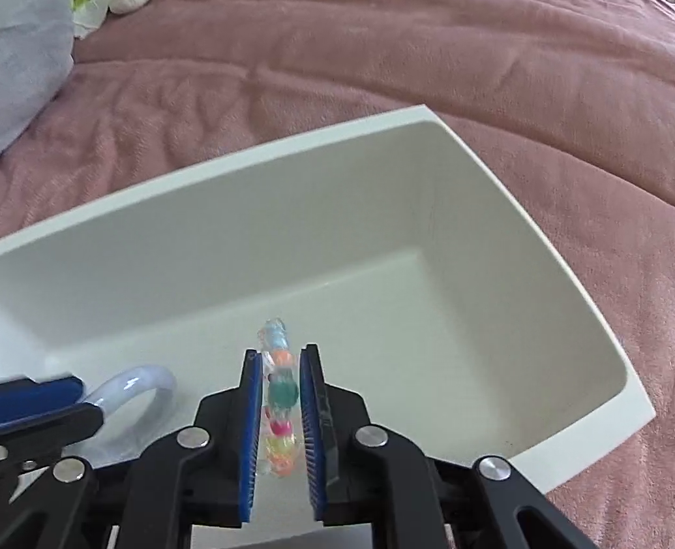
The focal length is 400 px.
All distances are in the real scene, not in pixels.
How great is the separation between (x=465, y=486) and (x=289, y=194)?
0.159m

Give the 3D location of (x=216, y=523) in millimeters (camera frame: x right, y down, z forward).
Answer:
(-21, 48, 63)

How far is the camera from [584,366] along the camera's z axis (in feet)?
0.408

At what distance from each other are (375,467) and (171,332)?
19.6 centimetres

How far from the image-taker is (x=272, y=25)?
1.357 feet

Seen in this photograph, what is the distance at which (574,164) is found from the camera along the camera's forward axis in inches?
10.82

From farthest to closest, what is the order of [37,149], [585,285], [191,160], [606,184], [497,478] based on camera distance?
1. [37,149]
2. [191,160]
3. [606,184]
4. [585,285]
5. [497,478]

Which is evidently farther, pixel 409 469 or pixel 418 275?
pixel 418 275

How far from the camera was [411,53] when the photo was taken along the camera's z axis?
1.167 ft

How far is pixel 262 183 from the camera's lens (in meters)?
0.188

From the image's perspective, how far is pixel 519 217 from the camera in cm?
14.8

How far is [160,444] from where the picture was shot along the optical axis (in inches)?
2.86

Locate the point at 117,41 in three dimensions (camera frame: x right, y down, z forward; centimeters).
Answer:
(-33.8, -37.3, 48.8)

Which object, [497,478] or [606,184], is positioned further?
[606,184]

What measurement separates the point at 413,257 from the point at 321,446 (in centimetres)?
18.9

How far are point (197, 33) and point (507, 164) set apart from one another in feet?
1.390

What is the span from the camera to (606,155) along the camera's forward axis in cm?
27.7

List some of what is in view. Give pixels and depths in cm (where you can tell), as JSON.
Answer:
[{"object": "beaded bracelet", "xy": [281, 397]}, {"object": "white bin", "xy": [529, 241], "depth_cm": 14.6}, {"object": "pink bedspread", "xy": [509, 38], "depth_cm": 36.1}]
